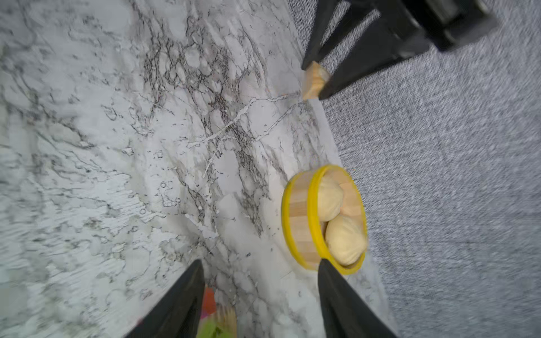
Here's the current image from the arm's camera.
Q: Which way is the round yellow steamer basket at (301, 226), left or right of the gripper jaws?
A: Going by the photo, right.
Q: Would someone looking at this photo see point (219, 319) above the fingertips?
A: No.
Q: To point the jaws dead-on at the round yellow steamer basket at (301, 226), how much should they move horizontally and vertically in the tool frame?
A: It's 59 millimetres right and 115 millimetres down in the gripper's frame.
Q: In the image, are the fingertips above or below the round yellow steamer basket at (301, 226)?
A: The fingertips appear below the round yellow steamer basket at (301, 226) in the image.
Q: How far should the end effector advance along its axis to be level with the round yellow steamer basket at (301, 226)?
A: Around 146 millimetres forward.
